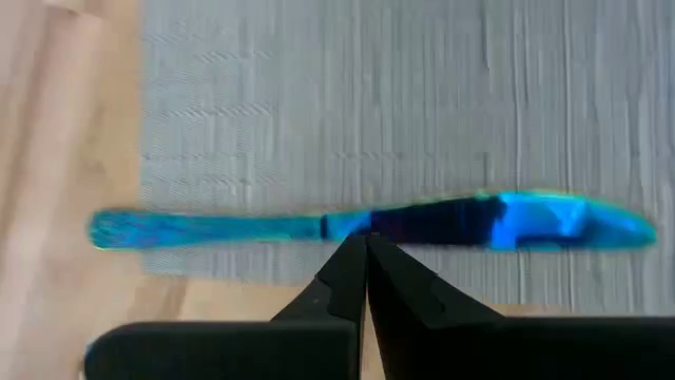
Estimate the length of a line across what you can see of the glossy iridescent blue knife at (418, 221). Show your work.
Actual size ≈ 22.8 cm
Endpoints: (91, 221), (648, 221)
Size in the image = 648 − 91 = 557 px
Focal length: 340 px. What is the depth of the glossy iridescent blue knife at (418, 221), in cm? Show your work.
Depth = focal length × actual size / size in the image = 340 × 22.8 / 557 = 13.9 cm
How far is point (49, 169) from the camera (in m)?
0.18
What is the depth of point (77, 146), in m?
0.17
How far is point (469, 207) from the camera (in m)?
0.12
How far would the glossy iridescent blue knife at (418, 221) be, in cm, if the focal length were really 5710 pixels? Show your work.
Depth = focal length × actual size / size in the image = 5710 × 22.8 / 557 = 233.7 cm
